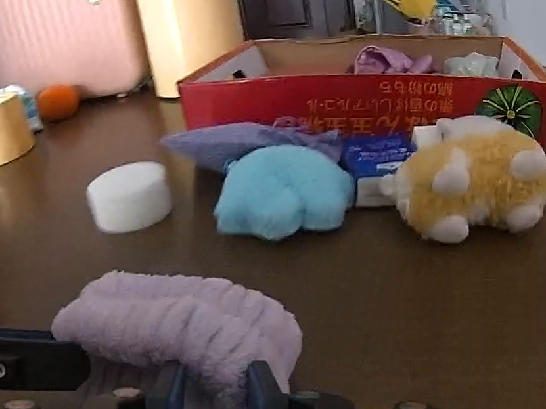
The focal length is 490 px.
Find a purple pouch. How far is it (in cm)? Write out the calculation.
Pixel: (246, 145)
Edge pixels: (178, 153), (342, 137)
Apparent size = sqrt((342 - 178)^2 + (153 - 137)^2) = 165 px
Actual size: about 12.8 cm
Depth = focal length * actual size / apparent size = 490 * 12.8 / 165 = 38.0 cm
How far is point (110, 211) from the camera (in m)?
0.348
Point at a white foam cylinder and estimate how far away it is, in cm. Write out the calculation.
Pixel: (131, 197)
Edge pixels: (89, 207), (170, 189)
Apparent size = sqrt((170 - 89)^2 + (207 - 189)^2) = 83 px
Actual size: about 6.2 cm
Depth = focal length * actual size / apparent size = 490 * 6.2 / 83 = 36.6 cm
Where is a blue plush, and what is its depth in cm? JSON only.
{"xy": [282, 197], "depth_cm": 29.4}
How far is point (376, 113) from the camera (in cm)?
37.2
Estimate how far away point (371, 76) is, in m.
0.354
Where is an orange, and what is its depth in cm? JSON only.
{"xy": [58, 102], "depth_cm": 69.1}
